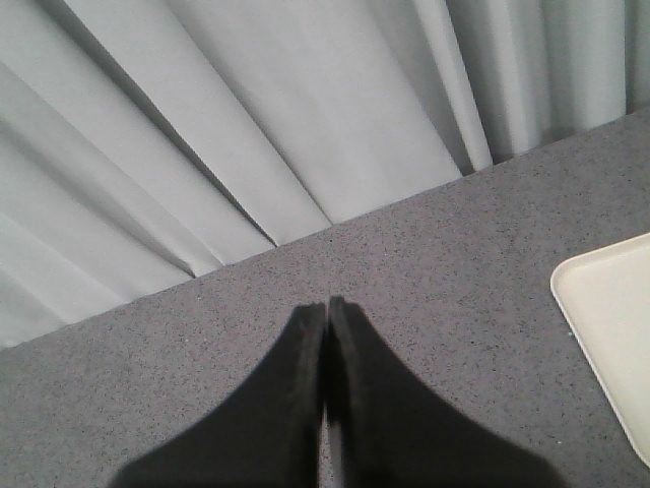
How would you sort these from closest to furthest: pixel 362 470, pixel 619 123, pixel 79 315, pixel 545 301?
pixel 362 470 < pixel 545 301 < pixel 619 123 < pixel 79 315

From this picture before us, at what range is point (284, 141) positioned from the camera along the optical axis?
629 millimetres

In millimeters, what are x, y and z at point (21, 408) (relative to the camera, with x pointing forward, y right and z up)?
(730, -442, -271)

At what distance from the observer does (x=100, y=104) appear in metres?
0.533

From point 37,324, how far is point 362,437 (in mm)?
882

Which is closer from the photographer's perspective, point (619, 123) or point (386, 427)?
point (386, 427)

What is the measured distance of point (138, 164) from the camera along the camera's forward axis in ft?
1.932

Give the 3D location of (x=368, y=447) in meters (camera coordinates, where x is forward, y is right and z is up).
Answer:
(0.065, 0.005, -0.029)

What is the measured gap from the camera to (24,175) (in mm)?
598

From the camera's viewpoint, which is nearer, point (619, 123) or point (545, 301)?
point (545, 301)

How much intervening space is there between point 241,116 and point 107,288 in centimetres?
37.3

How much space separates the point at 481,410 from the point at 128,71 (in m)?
0.475

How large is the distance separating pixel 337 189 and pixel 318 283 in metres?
0.130

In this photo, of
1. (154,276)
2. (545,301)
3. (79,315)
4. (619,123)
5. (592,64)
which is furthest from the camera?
(79,315)

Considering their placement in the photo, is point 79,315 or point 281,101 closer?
point 281,101

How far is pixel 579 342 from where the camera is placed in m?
0.460

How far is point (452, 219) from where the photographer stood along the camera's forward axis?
633 mm

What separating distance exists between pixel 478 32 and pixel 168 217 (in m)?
0.450

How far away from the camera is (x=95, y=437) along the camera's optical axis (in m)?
0.638

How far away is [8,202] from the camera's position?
2.040 feet

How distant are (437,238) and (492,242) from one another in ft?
0.220

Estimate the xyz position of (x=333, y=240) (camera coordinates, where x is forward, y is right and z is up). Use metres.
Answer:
(0.694, 0.011, -0.027)

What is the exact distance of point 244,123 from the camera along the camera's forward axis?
569 mm
